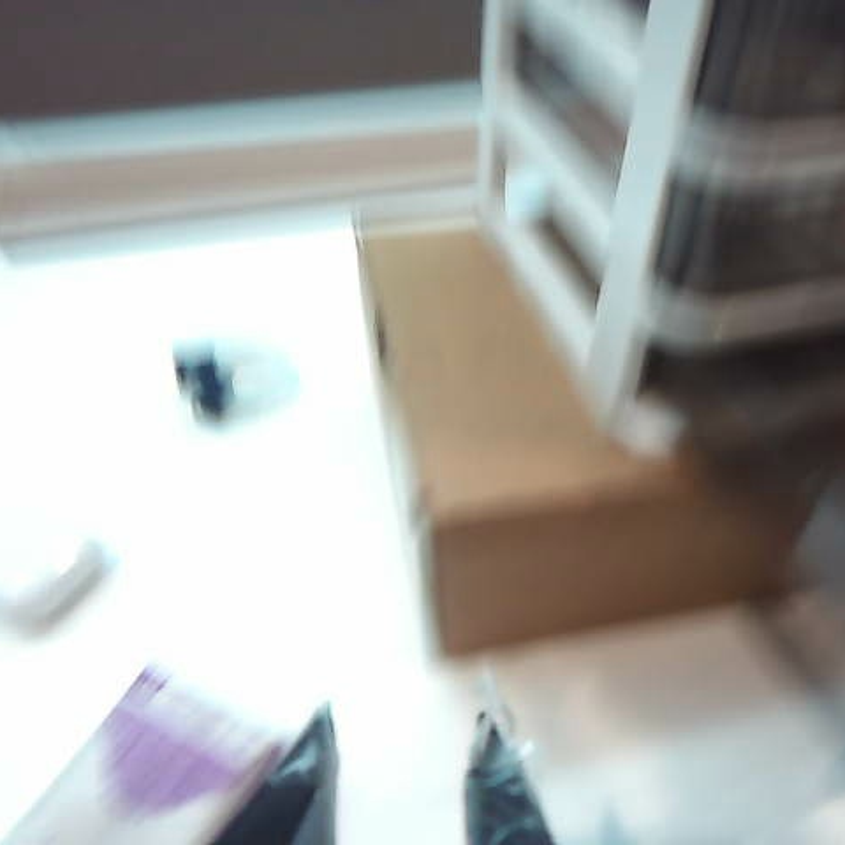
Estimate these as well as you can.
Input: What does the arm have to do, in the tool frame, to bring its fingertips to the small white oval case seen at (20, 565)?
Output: 16.3 cm to the left; 11.0 cm down; 16.8 cm forward
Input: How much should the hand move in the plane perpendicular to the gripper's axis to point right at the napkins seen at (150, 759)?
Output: 8.8 cm to the left; 11.8 cm down
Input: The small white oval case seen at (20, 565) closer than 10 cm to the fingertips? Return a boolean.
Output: False
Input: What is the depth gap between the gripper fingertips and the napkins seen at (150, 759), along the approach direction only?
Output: 9.1 cm
